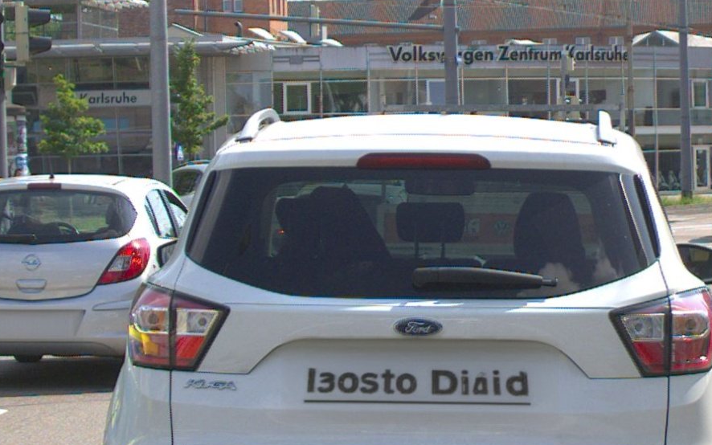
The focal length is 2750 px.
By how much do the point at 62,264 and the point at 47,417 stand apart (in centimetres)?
198

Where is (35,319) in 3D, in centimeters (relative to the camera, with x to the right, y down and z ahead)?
(-214, 64, 1846)

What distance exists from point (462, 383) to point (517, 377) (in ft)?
0.56

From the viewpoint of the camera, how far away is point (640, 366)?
7034 millimetres

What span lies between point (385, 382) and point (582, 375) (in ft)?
1.73

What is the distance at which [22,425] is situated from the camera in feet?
53.4

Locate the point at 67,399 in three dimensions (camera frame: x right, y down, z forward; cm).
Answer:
(-190, 116, 1821)

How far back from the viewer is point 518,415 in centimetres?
701

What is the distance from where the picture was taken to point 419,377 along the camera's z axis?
277 inches

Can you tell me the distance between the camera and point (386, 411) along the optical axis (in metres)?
7.08

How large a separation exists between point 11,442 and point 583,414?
8.62 metres

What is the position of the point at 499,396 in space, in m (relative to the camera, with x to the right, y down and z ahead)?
(0.37, 0.44, 7.03)

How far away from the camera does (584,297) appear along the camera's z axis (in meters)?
7.12

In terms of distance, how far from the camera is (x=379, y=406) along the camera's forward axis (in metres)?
7.03

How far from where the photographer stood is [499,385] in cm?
702

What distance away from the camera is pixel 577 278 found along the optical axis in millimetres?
7037
